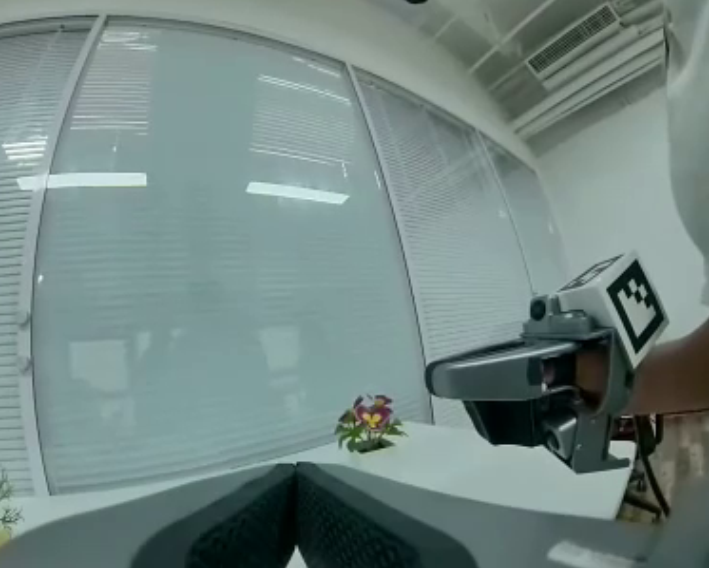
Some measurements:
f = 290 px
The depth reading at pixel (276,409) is 0.632 metres.
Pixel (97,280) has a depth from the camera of 0.480 metres.
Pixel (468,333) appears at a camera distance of 1.150 metres.
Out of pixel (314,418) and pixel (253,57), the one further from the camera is pixel (253,57).
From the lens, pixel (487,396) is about 0.168 metres away.
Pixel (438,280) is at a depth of 1.122 metres.
